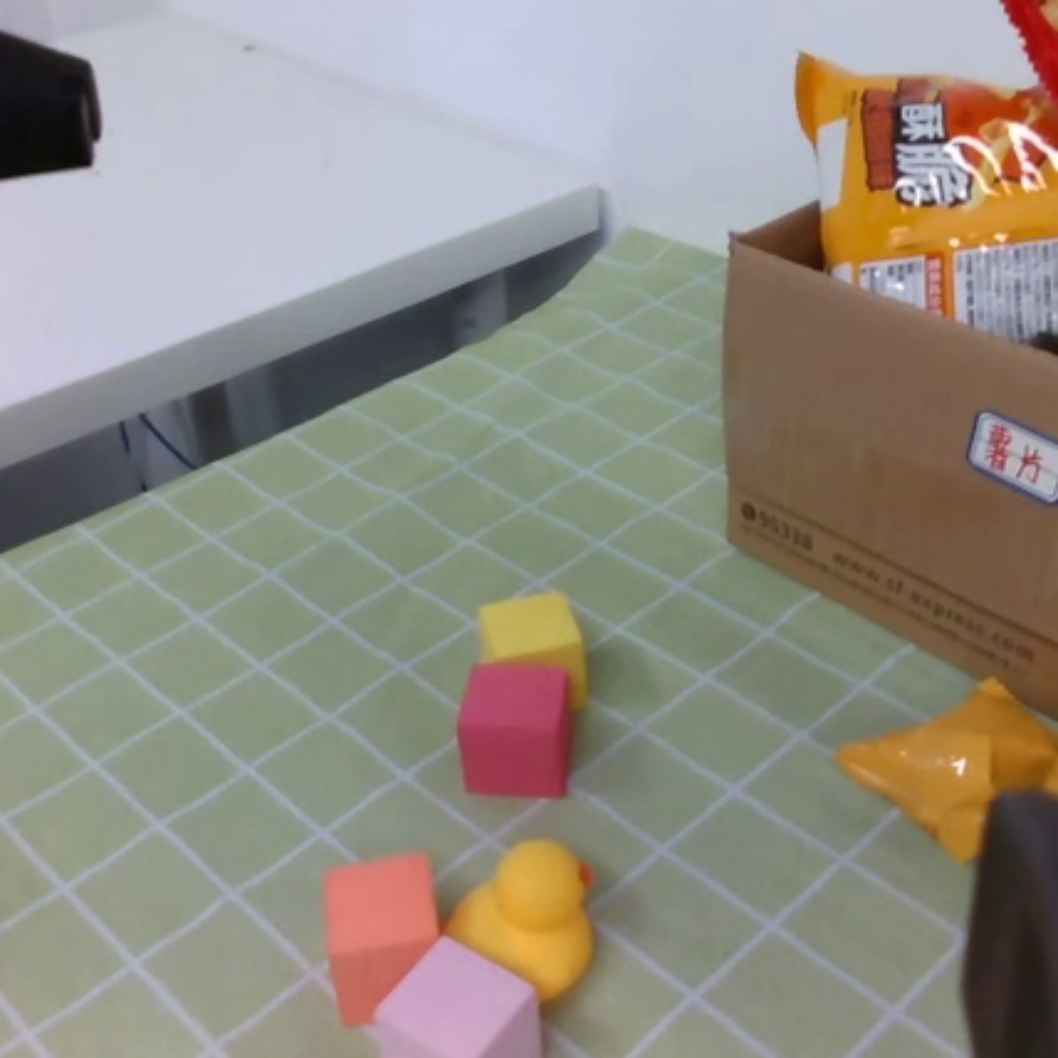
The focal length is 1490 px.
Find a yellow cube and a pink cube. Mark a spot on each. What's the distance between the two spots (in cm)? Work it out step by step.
Yellow cube: at (535, 631), depth ~ 59.2 cm
Pink cube: at (458, 1007), depth ~ 44.4 cm
Gap in the image plane ~ 10.1 cm
Depth gap = 59.2 - 44.4 = 14.8 cm
Distance = sqrt(gap in the image plane**2 + depth gap**2) = sqrt(10.1**2 + 14.8**2) = 17.9 cm
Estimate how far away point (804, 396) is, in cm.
60.4
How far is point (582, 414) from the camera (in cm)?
80.2
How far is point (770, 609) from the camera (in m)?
0.653
